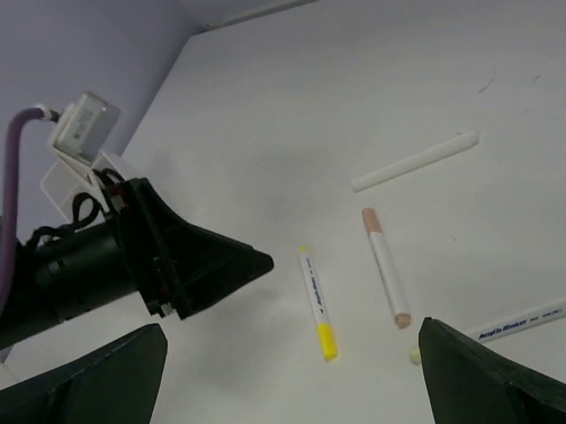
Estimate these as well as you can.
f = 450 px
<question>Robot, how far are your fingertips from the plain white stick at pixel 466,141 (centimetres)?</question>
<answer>30.6 cm away.</answer>
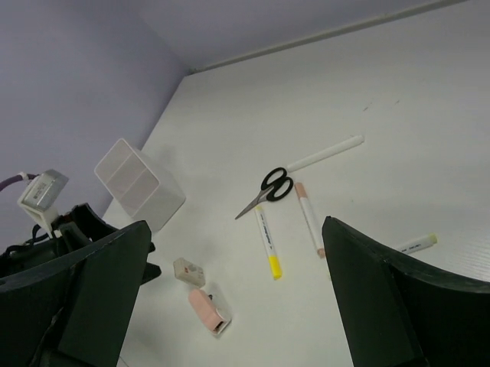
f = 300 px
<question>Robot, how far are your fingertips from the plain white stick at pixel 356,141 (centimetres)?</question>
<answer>33.1 cm away.</answer>
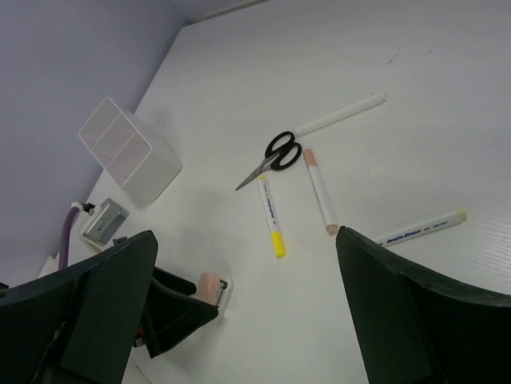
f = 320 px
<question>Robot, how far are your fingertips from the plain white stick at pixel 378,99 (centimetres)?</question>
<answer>30.5 cm away.</answer>
